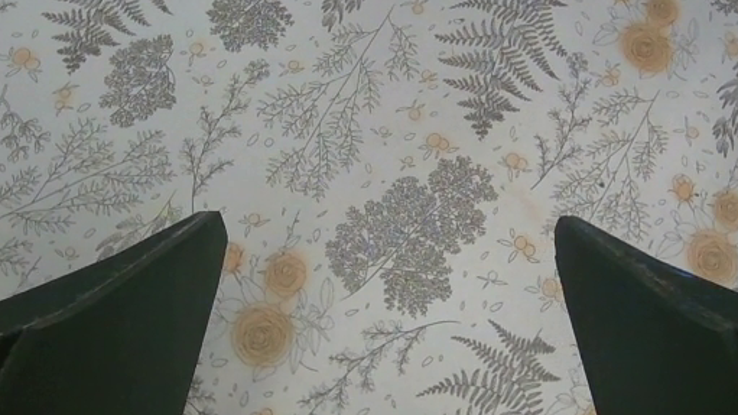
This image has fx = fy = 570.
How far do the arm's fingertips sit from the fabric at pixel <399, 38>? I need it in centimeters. 30.8 centimeters
